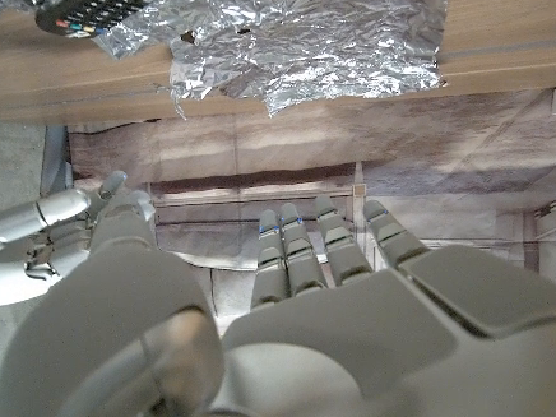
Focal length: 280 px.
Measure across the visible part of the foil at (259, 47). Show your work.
Actual size ~ 32.8 cm
Opposite edges: (102, 47), (438, 47)
Size in the image = 438 - 102 = 336 px
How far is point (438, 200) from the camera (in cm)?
59.3
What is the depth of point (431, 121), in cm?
59.5
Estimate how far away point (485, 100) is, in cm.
56.6
